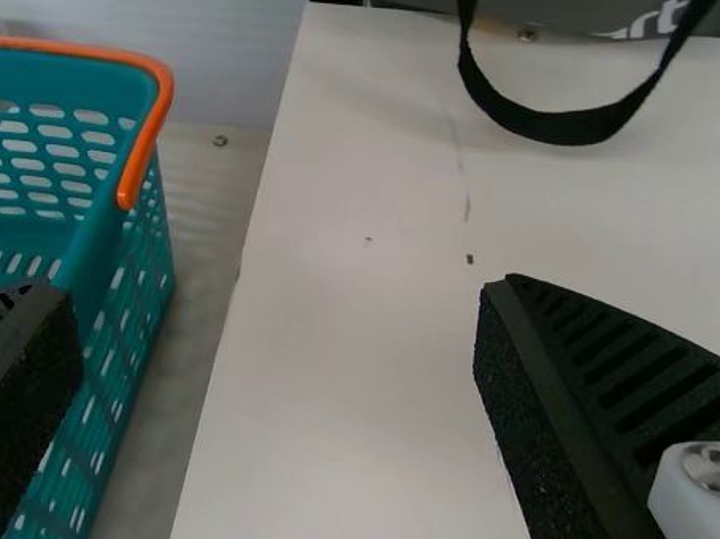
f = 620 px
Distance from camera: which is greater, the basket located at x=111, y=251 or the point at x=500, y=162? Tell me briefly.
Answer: Farther: the point at x=500, y=162
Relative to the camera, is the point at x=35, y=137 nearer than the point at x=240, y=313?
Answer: No
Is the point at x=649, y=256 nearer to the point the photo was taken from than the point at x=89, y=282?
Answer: No
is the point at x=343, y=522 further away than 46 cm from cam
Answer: No
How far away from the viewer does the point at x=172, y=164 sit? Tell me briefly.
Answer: Around 56.9 cm.
